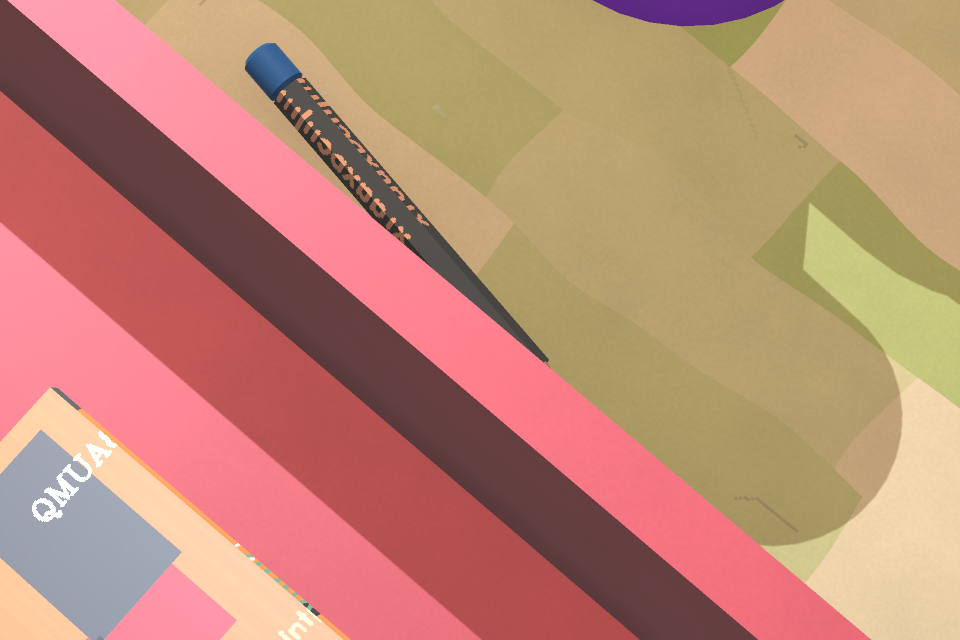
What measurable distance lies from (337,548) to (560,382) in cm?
12.5

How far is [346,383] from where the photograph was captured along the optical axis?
1.768 ft

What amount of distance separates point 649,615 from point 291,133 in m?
0.132

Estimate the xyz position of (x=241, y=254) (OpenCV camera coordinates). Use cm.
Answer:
(-4.3, -1.2, 49.1)

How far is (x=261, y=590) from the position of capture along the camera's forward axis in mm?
460

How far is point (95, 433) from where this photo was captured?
0.476 meters

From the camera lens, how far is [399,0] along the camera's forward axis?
1.853 feet

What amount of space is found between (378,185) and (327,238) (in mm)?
118

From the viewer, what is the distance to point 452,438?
488mm

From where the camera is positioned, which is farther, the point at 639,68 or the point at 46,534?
the point at 639,68

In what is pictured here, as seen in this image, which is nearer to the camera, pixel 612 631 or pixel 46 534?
pixel 46 534

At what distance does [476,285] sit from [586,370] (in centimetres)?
2.8

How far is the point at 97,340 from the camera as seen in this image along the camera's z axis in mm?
548

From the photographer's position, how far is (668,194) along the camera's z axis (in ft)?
1.825

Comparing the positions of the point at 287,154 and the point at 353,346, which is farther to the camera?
the point at 353,346

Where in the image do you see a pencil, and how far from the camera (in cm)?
[370, 180], 54.9 cm

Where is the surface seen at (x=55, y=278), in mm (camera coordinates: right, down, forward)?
(-85, -8, 550)

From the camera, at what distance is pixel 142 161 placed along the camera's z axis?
0.484 m
